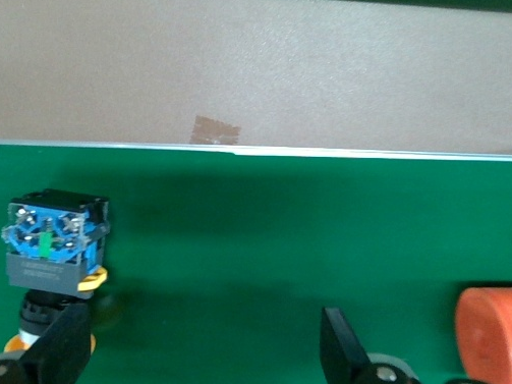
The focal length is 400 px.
The along-axis distance from the fingertips to the yellow-capped button seen at x=55, y=244 works out to 0.011 m.
The left-right offset of the yellow-capped button seen at x=55, y=244 with respect to the end effector is 0.067 m to the left.
To bring the jaws onto the yellow-capped button seen at x=55, y=244 vertically in the wrist view, the gripper should travel 0.028 m up.
